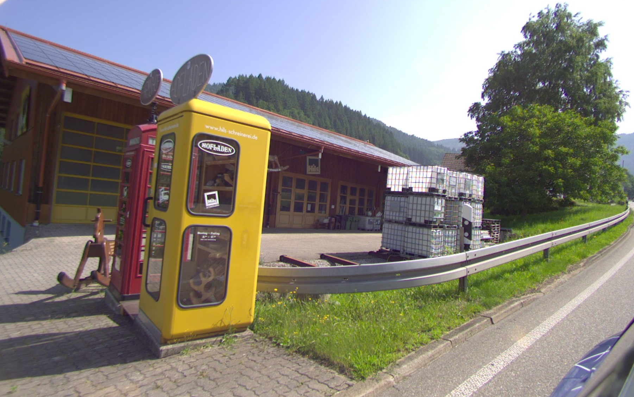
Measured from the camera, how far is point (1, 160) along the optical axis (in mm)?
22539

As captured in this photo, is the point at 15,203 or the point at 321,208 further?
the point at 321,208

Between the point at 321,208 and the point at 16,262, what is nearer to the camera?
the point at 16,262

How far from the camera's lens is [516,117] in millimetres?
28086

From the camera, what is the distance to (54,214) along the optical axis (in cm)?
1419

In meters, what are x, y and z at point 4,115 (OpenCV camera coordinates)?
(-21.09, -5.39, 22.82)

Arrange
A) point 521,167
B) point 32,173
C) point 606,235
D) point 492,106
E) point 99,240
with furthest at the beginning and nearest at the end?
point 492,106
point 521,167
point 32,173
point 606,235
point 99,240

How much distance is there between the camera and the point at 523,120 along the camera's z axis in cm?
2805

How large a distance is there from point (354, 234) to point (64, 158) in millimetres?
16095

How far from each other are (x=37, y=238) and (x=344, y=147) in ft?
49.1

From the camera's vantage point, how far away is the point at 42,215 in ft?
44.8

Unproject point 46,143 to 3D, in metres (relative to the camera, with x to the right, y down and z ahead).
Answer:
(-10.73, -2.10, 13.49)

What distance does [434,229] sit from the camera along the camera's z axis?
1335 cm

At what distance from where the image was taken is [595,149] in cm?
2681

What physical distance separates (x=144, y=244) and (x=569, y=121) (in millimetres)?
30127

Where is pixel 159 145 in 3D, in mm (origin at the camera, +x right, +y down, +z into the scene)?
(-2198, -708, 4812)

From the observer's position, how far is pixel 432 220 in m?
13.3

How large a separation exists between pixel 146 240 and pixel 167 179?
115 cm

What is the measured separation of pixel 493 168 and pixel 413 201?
555 inches

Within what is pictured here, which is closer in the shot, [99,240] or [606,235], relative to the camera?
[99,240]

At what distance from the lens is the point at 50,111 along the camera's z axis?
13355mm

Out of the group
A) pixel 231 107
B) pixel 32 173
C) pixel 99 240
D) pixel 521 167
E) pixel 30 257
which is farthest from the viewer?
pixel 521 167

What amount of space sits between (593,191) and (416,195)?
59.8 ft
